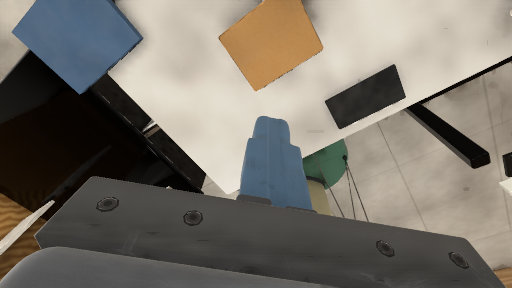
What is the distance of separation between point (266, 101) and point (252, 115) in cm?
5.6

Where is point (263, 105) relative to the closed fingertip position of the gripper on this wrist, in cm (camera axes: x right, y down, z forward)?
(1.1, -9.5, 48.2)

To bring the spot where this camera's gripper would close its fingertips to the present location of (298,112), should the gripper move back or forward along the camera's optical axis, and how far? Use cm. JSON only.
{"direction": "forward", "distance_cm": 48.9}

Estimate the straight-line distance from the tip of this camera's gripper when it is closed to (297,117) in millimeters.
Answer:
512

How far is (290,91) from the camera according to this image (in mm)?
610

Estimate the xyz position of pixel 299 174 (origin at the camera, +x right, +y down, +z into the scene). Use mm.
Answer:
(19, 13, 102)

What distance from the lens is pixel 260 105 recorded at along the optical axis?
0.634 metres

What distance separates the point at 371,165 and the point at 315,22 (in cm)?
145.7

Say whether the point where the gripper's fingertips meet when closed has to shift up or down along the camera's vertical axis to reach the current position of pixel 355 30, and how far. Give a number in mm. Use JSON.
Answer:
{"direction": "up", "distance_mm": 246}

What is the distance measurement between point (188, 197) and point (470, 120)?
200.2 centimetres

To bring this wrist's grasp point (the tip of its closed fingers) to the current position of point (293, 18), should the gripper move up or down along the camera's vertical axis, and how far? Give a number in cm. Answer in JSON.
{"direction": "up", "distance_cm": 21.8}

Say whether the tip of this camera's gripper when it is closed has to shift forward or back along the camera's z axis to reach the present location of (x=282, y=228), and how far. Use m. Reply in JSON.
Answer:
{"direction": "back", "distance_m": 0.091}

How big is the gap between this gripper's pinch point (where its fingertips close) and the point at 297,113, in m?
0.507

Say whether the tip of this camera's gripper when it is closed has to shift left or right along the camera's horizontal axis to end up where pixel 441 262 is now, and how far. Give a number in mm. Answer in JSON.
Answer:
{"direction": "right", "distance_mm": 40}

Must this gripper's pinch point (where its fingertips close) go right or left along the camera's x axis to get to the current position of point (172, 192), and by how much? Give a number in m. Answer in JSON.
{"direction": "left", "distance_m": 0.032}

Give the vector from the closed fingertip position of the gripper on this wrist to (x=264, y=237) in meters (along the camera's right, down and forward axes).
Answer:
(-0.007, 0.031, -0.095)

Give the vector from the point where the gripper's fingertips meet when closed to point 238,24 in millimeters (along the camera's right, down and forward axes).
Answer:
(-41, -211, 281)

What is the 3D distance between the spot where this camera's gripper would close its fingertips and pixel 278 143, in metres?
0.032

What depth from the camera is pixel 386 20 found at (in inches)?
20.29

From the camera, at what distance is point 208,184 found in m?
1.885
